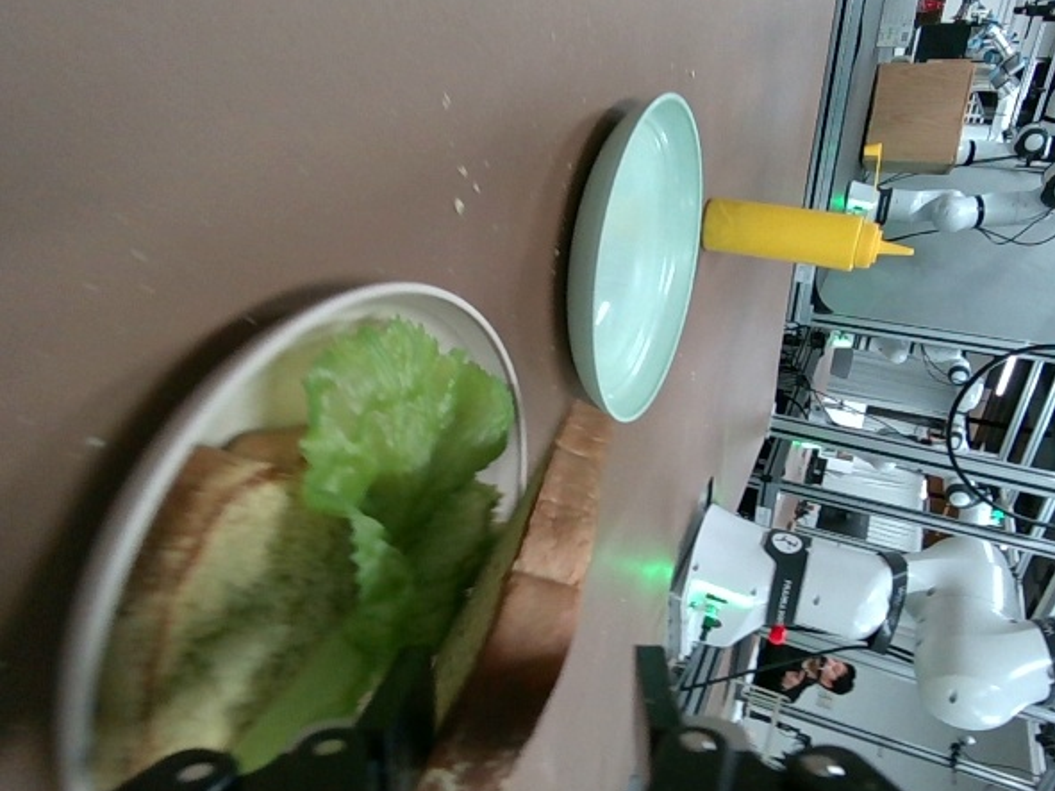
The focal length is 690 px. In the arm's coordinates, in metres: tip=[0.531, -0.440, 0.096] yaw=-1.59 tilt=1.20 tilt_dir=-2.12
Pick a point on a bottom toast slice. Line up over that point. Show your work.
Bottom toast slice: at (215, 593)
Where the gripper would land: (277, 584)
Gap right in the image ≈ -0.016 m
Gap up in the image ≈ 0.011 m
Image right, in the arm's axes = (cos(yaw), sin(yaw)) = (cos(-1.59), sin(-1.59)) = (-0.019, -1.000)
Image up, in the arm's axes = (-sin(yaw), cos(yaw)) = (1.000, -0.019)
Move = gap right * image right + gap up * image up = -0.016 * (-0.019, -1.000) + 0.011 * (1.000, -0.019) = (0.011, 0.016) m
Target = tip + move = (0.531, -0.440) + (0.011, 0.016) = (0.542, -0.424) m
Distance to move = sqrt(0.011^2 + 0.016^2) = 0.019 m
Lined up to begin with (within 0.02 m)? 0.019 < 0.02, so yes
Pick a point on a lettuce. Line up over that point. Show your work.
Lettuce: at (402, 449)
Where the gripper would land: (277, 584)
Gap right in the image ≈ 0.040 m
Gap up in the image ≈ 0.025 m
Image right, in the arm's axes = (cos(yaw), sin(yaw)) = (cos(-1.59), sin(-1.59)) = (-0.019, -1.000)
Image up, in the arm's axes = (-sin(yaw), cos(yaw)) = (1.000, -0.019)
Move = gap right * image right + gap up * image up = 0.040 * (-0.019, -1.000) + 0.025 * (1.000, -0.019) = (0.024, -0.040) m
Target = tip + move = (0.531, -0.440) + (0.024, -0.040) = (0.555, -0.480) m
Distance to move = sqrt(0.024^2 + (-0.040)^2) = 0.047 m
Lined up to begin with (within 0.02 m)? 0.047 >= 0.02, so no
